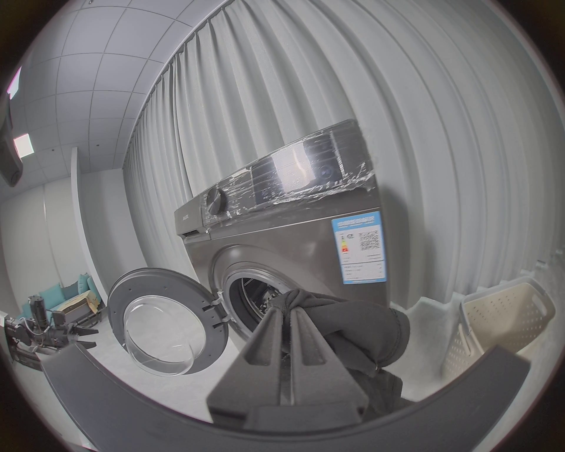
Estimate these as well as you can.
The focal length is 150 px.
(1) Please give distance of the spot at pixel (158, 176) from the spot at pixel (400, 298). [centimetres] Return JSON.
Solution: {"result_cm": 256.8}
(2) Tell me the distance from the camera to the spot at pixel (199, 328). [centimetres] Return JSON.
Solution: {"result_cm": 42.1}
(3) The spot at pixel (361, 225) to the spot at pixel (367, 102), how far in centimetres? Return JSON.
Solution: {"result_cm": 71.5}
(4) The spot at pixel (400, 298) — depth in centimetres? Return JSON.
Solution: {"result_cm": 69.5}
(5) I want to know how far the spot at pixel (158, 176) is from the camera. [centimetres] Return JSON.
Solution: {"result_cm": 151.0}
